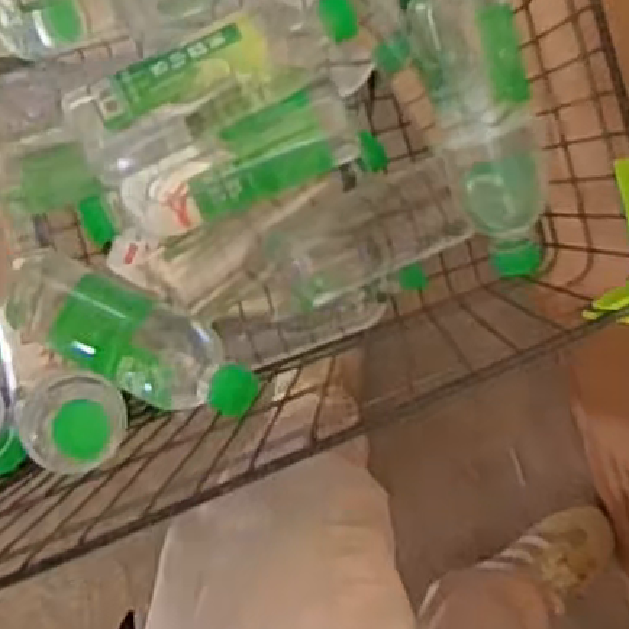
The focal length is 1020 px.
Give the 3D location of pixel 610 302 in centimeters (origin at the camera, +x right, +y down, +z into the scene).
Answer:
(15.7, -0.8, 54.0)

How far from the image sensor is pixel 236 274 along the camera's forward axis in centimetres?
76.5

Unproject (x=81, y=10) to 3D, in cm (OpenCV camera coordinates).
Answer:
(-17.4, -22.8, 74.8)

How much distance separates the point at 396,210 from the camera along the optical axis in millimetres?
763

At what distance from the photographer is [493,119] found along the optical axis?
668 millimetres

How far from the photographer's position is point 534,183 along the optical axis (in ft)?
2.231

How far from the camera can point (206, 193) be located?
0.724 metres

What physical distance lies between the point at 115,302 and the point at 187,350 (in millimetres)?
87

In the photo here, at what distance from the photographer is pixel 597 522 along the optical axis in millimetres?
1263

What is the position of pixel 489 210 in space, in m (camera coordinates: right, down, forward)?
(0.120, -0.072, 0.695)

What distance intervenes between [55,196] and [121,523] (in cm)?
32.5

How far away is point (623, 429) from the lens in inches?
42.34

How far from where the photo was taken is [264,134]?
723 millimetres

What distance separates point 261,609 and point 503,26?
388mm

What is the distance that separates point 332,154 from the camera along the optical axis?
0.728 metres
